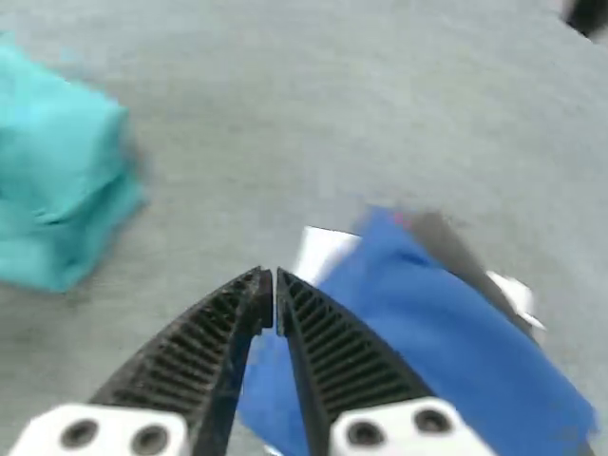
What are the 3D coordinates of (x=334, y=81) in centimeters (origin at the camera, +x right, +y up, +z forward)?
(2.5, 9.8, 29.5)

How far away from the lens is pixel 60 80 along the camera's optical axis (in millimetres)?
224

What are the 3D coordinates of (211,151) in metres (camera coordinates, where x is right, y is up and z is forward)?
(-0.056, 0.047, 0.279)

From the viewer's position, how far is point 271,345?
0.738ft

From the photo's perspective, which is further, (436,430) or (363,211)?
(363,211)

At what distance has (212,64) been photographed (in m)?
0.279

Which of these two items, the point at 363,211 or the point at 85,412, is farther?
the point at 363,211

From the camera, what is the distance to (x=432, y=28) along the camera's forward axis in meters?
0.308

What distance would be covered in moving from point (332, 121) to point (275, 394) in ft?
0.582

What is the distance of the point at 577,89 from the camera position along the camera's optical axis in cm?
33.1

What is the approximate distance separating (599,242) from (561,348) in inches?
3.43

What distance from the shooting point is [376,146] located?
0.985ft

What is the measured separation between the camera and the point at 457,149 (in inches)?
12.30

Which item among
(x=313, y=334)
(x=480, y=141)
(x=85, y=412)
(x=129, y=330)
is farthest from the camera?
(x=480, y=141)

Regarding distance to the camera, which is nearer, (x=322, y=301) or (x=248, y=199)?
(x=322, y=301)

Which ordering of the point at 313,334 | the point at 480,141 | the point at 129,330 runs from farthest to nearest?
the point at 480,141 → the point at 129,330 → the point at 313,334

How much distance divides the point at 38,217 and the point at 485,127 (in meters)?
0.300

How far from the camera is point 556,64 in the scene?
1.075ft

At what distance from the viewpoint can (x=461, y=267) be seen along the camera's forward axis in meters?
0.274

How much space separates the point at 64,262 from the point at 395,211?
215 mm

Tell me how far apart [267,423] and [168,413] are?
0.151 m

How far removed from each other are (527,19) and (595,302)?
0.731 ft

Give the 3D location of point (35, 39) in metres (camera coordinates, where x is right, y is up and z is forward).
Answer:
(-0.159, 0.112, 0.261)
